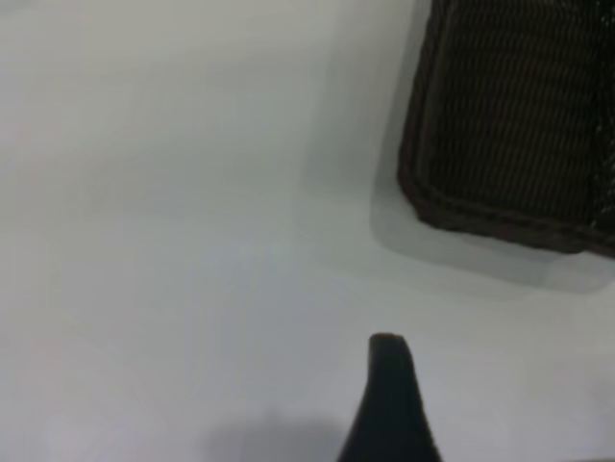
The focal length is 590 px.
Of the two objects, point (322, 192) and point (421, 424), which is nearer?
point (421, 424)

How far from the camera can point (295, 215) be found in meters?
0.490

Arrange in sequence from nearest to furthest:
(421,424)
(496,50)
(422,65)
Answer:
(421,424) < (422,65) < (496,50)

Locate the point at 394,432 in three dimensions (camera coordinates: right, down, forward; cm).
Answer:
(1.2, 2.9, 8.8)

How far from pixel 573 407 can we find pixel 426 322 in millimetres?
121

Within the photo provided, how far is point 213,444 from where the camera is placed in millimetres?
436

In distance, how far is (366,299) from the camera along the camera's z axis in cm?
46.7

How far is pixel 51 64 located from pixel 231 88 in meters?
0.166

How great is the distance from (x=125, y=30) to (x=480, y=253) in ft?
1.240

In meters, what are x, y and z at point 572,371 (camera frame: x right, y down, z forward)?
(0.194, 0.100, 0.447)

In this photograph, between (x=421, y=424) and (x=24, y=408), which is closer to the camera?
(x=421, y=424)

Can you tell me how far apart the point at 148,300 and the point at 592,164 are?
1.236ft

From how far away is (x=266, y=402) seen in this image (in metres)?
0.444

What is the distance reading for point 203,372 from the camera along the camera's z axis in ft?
1.481

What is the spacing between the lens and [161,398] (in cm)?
44.7

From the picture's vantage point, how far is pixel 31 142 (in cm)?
51.6

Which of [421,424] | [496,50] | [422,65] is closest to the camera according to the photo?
[421,424]

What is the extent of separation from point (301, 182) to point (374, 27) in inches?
6.57

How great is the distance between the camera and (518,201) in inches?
18.95

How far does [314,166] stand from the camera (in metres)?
0.503

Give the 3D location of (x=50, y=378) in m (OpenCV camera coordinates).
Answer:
(-0.201, 0.107, 0.453)

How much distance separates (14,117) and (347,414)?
0.382 m
